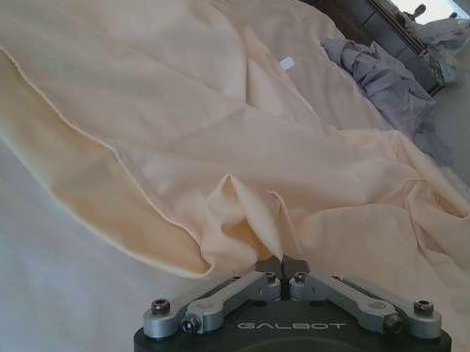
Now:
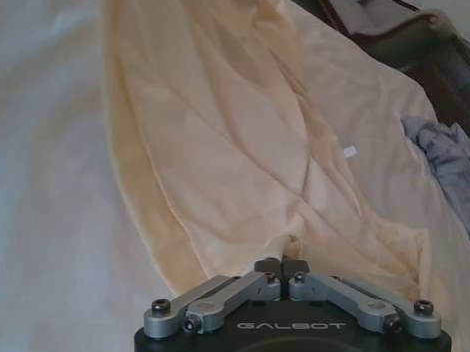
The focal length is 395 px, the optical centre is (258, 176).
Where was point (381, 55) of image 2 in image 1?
hidden
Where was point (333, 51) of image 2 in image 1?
out of view
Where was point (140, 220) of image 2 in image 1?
[18, 142]
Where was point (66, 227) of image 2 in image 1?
out of view
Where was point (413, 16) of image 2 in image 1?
out of view
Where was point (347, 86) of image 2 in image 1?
[261, 5]
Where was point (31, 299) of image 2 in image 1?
out of view
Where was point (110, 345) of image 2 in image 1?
out of view
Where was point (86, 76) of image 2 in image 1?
out of view
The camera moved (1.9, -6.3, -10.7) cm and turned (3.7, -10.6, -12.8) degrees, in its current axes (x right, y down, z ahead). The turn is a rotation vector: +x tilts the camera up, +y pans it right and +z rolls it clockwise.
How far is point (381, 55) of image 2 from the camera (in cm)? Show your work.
Same point in image 1: hidden, so can't triangulate
Depth ≈ 325.2 cm
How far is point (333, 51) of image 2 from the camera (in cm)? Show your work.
Same point in image 1: out of view, so can't triangulate
Depth ≈ 97.6 cm
